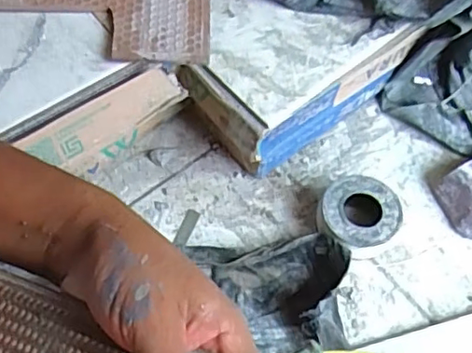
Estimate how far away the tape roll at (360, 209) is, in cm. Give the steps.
Edges: (317, 213), (403, 213)
Actual size ≈ 9.4 cm
Apparent size = 403 − 317 = 86 px
Focal length ≈ 600 px
Distance from the camera = focal length × actual size / apparent size = 600 × 9.4 / 86 = 65.6 cm
